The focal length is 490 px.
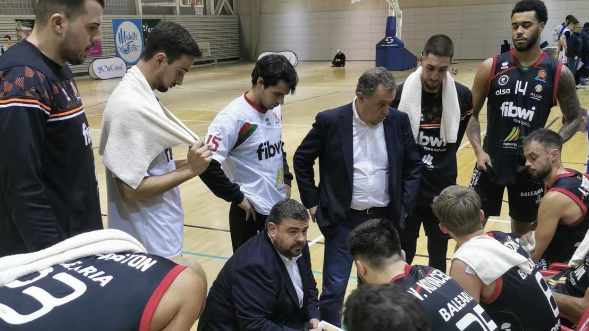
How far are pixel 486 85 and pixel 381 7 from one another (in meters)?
22.3

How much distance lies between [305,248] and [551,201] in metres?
1.48

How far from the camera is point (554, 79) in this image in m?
3.39

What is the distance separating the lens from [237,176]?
323 centimetres

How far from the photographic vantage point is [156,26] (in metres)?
2.39

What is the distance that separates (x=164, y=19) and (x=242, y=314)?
73.0 ft

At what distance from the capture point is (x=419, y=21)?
23593 mm

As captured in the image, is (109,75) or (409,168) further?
(109,75)

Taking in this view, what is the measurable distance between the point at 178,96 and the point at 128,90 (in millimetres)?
13506

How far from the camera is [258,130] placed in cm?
315

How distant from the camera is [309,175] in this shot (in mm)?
3201

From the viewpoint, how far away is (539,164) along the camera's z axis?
307cm

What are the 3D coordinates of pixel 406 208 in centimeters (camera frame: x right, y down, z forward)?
(71, 27, 313)

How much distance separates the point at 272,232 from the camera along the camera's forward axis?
107 inches

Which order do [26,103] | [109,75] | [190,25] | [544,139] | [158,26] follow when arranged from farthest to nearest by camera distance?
[190,25]
[109,75]
[544,139]
[158,26]
[26,103]

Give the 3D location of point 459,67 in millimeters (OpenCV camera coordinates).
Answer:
(6657, -3944, 19726)

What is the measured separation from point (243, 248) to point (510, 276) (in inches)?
53.8

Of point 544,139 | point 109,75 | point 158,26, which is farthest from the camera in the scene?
point 109,75

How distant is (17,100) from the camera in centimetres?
179

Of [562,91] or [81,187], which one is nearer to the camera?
[81,187]

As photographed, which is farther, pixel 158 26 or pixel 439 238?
pixel 439 238

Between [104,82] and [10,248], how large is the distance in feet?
60.0

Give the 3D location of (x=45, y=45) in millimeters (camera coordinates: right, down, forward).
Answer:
(-993, -479, 1973)
